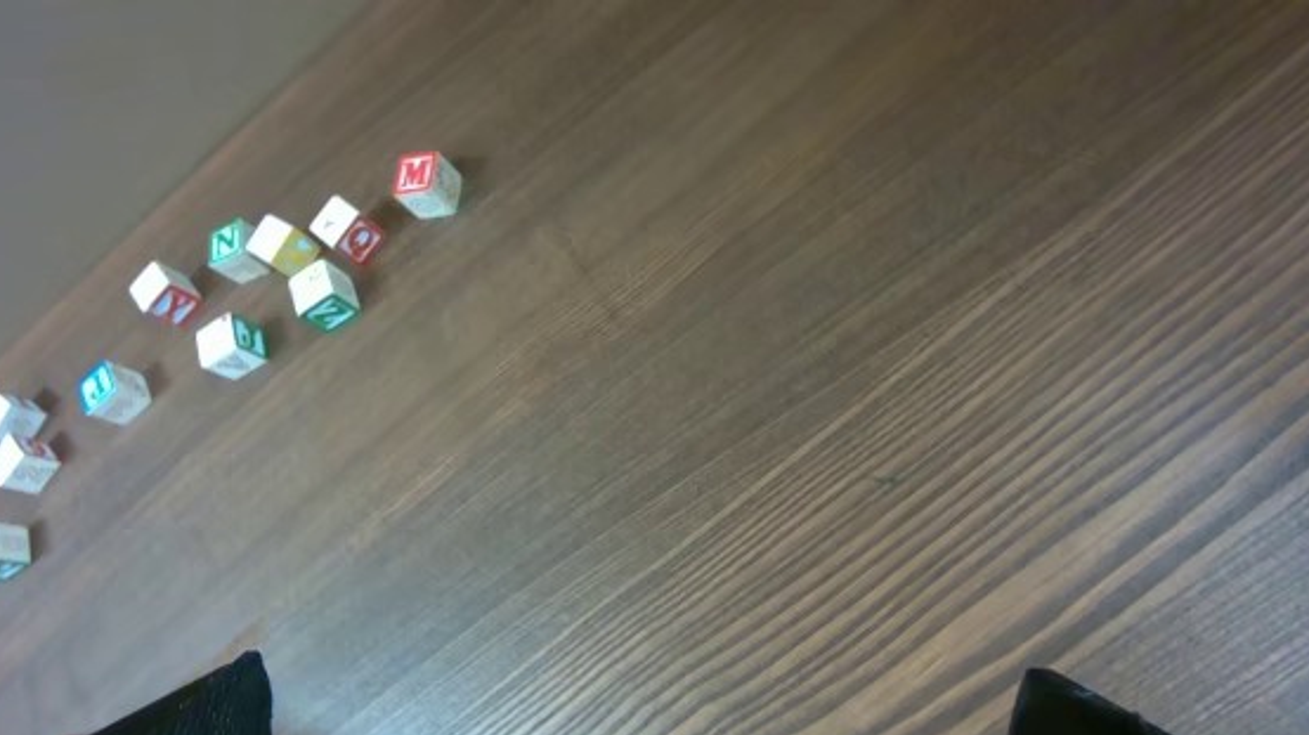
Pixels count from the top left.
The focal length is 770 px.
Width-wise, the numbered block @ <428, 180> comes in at 4.4 cm.
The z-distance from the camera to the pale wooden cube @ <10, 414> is 57.9 cm.
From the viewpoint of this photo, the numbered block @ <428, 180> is 49.5 cm away.
